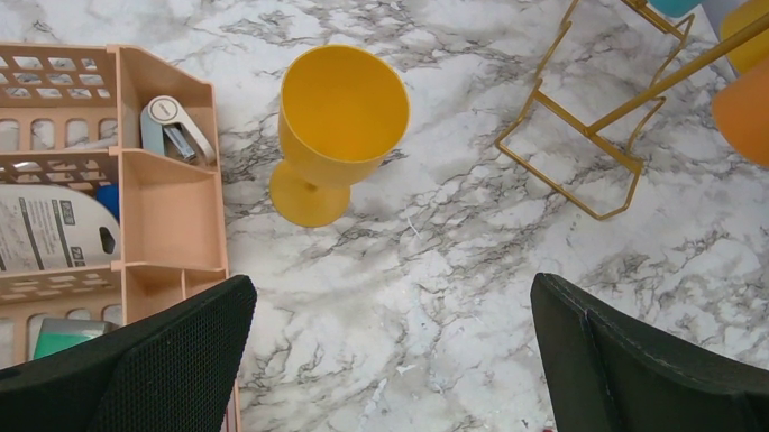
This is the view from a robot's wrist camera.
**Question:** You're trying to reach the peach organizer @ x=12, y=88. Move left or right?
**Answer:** left

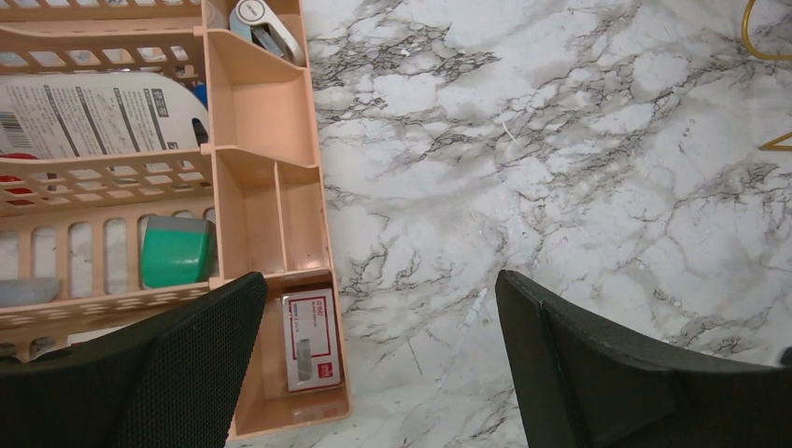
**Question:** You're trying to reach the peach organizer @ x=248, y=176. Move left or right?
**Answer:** left

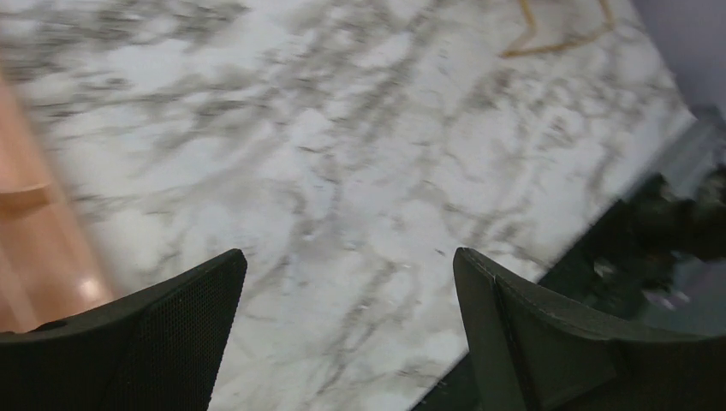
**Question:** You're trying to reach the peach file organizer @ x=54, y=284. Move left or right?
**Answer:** left

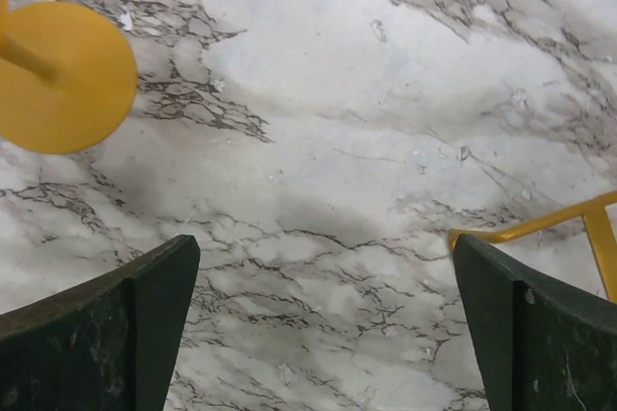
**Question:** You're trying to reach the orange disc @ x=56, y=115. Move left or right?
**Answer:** left

